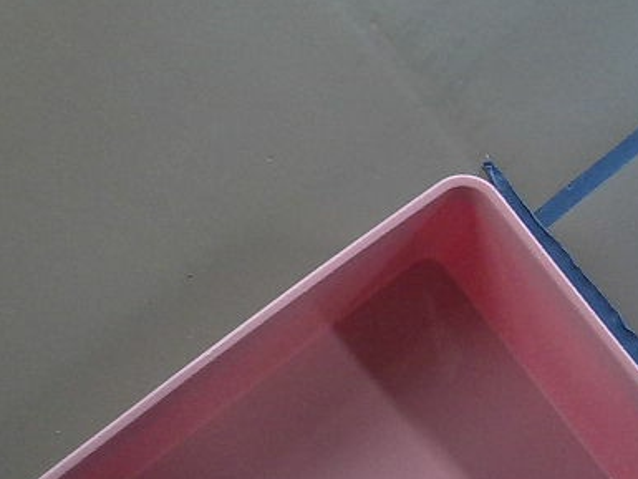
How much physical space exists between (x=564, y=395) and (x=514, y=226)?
116mm

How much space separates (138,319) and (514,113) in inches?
8.04

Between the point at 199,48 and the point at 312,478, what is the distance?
8.27 inches

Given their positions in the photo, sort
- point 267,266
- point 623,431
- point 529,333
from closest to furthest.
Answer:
point 623,431 < point 529,333 < point 267,266

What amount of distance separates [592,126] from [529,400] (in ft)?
0.449

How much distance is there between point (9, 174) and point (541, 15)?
0.270 meters

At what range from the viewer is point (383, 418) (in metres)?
0.346

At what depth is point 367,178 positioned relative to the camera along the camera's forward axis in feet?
1.211

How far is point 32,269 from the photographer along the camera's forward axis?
365 millimetres

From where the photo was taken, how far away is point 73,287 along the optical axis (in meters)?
0.363

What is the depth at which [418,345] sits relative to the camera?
0.352m

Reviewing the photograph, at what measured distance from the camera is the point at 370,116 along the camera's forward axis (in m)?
0.374

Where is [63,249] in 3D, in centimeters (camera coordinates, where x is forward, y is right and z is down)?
(36.6, -11.8, 0.5)

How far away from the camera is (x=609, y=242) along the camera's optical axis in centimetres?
36.2

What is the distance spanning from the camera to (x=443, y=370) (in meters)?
0.349

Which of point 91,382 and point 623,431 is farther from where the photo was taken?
point 91,382

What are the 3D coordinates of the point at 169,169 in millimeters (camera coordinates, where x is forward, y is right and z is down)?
(372, -70, -33)

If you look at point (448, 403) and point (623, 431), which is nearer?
point (623, 431)

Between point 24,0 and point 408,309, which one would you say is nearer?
point 408,309

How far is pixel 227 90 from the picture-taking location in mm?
378

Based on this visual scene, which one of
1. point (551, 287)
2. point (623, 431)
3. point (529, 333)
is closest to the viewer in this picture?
point (551, 287)

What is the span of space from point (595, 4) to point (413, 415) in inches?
8.85

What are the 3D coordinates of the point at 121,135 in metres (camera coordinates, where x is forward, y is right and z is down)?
(0.375, -0.094, -0.050)
